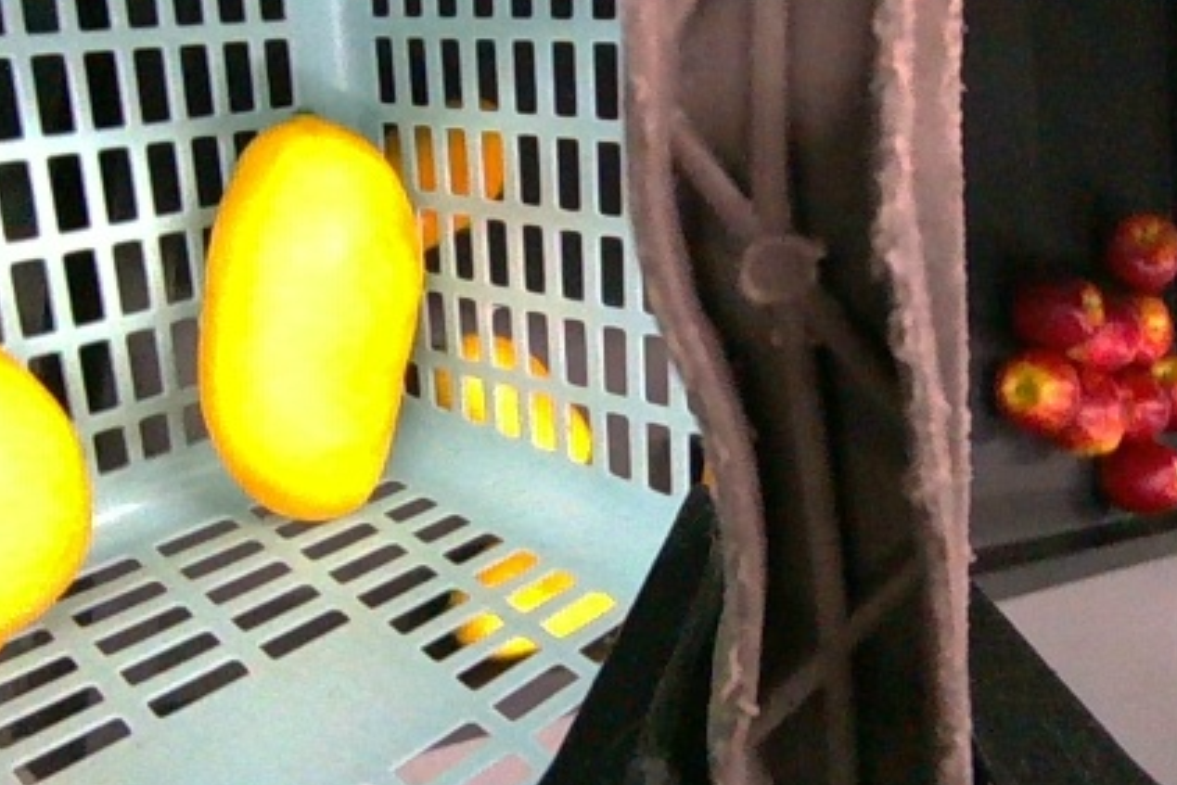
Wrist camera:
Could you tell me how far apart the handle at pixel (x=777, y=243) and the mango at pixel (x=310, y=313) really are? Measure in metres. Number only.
0.255
